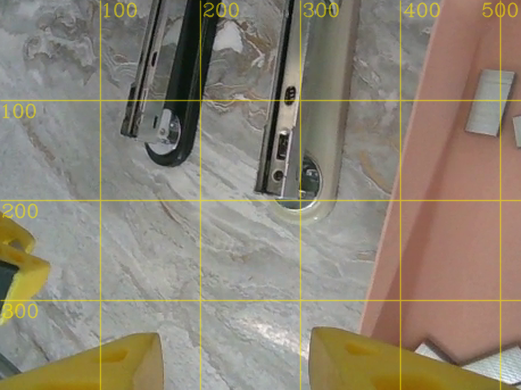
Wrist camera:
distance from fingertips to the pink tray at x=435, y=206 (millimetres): 133
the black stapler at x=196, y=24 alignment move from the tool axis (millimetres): left by 21 / up by 45
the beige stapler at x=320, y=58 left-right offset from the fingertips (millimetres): right by 41
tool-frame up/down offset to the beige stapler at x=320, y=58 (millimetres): up by 36
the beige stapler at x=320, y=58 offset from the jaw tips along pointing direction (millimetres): 144
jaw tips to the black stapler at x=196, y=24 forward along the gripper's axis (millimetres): 208
